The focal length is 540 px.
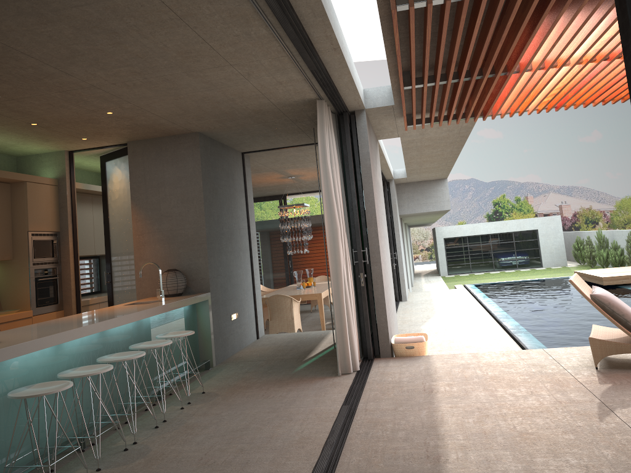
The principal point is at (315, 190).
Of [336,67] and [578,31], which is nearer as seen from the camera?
[578,31]

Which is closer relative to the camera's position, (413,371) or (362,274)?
(413,371)

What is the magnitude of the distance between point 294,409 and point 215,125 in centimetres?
361

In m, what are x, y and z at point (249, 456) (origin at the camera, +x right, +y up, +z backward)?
(-0.44, -1.77, -3.63)

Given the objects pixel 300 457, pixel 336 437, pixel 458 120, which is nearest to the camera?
pixel 300 457

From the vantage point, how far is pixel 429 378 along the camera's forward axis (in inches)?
207

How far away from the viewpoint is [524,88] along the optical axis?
5.99 meters

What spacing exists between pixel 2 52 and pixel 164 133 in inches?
120

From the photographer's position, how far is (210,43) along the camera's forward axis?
13.6 feet

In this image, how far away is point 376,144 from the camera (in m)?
8.37

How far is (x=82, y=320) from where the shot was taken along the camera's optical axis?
15.4 feet

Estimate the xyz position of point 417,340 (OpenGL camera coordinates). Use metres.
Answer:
(1.18, -1.74, -6.33)

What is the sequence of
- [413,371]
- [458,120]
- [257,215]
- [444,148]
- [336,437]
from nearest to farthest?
[336,437], [413,371], [458,120], [444,148], [257,215]

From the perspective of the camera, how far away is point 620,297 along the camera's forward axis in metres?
11.5

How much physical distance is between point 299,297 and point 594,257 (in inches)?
854

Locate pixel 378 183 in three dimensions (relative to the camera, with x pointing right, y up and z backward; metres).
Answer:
(0.89, 0.11, -7.71)

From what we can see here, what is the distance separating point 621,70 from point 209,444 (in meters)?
4.98

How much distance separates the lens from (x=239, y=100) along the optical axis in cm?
574

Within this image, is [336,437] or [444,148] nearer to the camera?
[336,437]

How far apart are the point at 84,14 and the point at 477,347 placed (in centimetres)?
671

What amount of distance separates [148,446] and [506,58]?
4.16 m

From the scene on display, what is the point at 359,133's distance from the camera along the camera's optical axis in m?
6.63

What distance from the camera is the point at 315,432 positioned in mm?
3970
